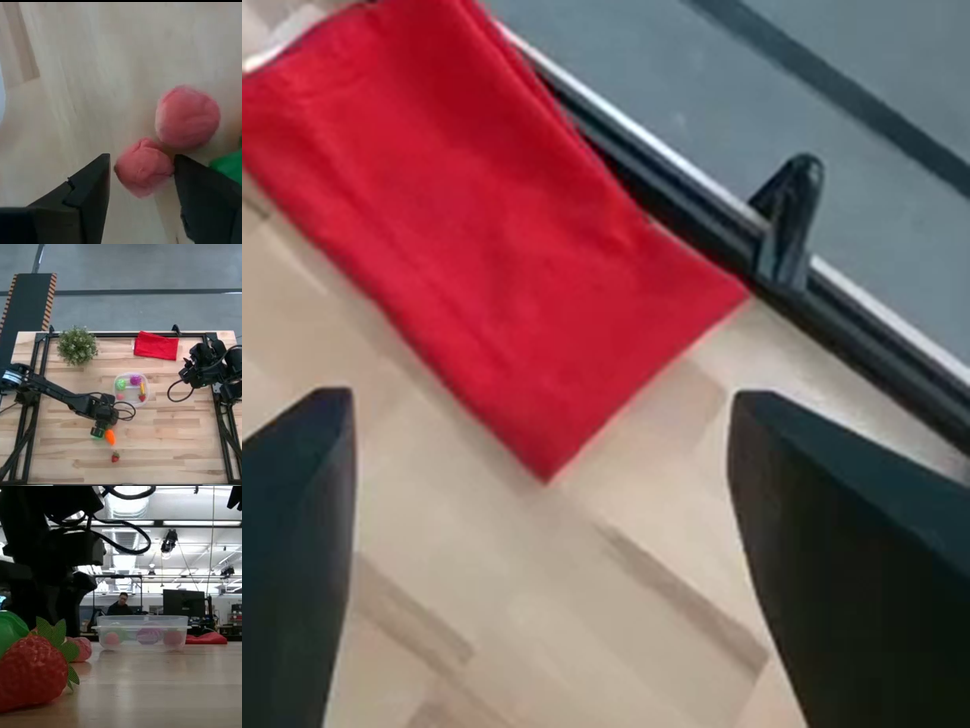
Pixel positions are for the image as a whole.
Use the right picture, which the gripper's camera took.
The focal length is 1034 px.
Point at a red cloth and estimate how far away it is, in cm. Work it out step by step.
Pixel: (470, 212)
Edges: (310, 28), (641, 387)
Apparent span = √((641 − 310)² + (387 − 28)²) = 488 px
True span ≈ 22.0 cm
Distance = focal length × true span ÷ apparent span = 1034 × 22.0 ÷ 488 = 46.6 cm
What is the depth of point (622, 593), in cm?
40.3
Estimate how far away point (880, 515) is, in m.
0.08
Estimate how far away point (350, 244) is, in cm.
44.1
